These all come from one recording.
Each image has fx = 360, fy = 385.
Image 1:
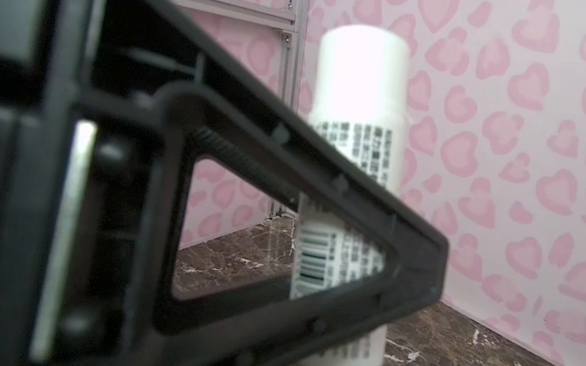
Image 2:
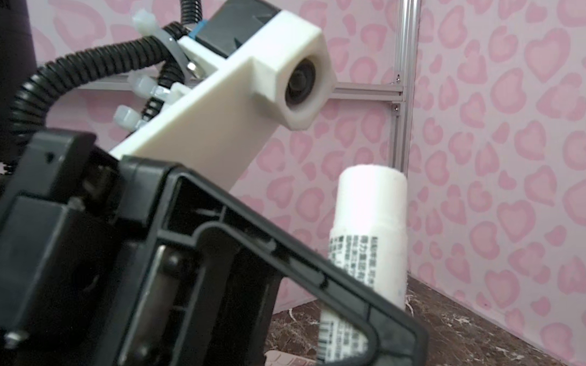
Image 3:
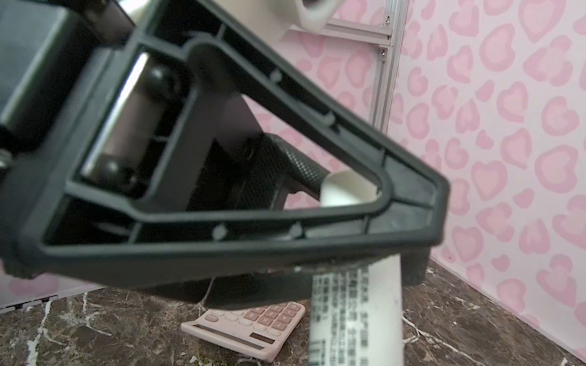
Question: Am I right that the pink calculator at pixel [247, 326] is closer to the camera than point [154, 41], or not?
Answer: No.

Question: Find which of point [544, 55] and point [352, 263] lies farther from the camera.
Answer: Point [544, 55].

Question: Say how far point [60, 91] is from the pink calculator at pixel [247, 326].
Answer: Roughly 44.8 centimeters.

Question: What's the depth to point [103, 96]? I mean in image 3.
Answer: Roughly 8.2 centimeters.

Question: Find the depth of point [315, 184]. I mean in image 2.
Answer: Roughly 77.4 centimeters.

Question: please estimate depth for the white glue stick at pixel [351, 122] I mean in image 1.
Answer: Roughly 8.2 centimeters.

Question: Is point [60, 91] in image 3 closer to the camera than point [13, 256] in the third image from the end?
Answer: No.

